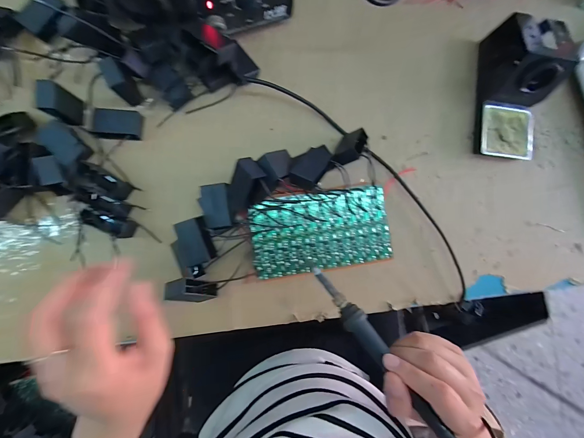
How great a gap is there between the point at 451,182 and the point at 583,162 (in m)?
0.190

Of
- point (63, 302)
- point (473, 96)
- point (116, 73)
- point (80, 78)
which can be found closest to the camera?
point (63, 302)

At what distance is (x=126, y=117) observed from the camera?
1.010 feet

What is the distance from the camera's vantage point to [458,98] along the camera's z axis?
352mm

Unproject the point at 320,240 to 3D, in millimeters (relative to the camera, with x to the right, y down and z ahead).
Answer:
(33, 24, 310)

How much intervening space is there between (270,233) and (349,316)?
123mm

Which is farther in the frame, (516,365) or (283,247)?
(516,365)

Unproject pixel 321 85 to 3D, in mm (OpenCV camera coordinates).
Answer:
(40, -179, 353)

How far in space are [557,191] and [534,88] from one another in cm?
15.8

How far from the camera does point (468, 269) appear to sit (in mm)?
357

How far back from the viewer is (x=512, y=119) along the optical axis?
0.346 meters

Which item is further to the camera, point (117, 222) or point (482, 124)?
point (482, 124)

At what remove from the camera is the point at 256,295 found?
0.334m

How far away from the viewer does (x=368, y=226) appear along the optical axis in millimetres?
315

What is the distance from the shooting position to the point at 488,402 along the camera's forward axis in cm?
114.4

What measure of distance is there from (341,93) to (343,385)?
382 millimetres

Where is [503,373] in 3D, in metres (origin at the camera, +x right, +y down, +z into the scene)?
(0.905, 0.658, 1.131)

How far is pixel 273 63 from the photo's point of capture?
34.6 cm

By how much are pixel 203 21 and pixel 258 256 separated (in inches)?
10.43

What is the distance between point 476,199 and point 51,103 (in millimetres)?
504

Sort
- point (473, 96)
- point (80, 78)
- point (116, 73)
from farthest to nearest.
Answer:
1. point (473, 96)
2. point (80, 78)
3. point (116, 73)

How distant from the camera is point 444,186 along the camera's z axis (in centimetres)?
35.3

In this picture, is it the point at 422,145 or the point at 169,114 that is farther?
the point at 422,145
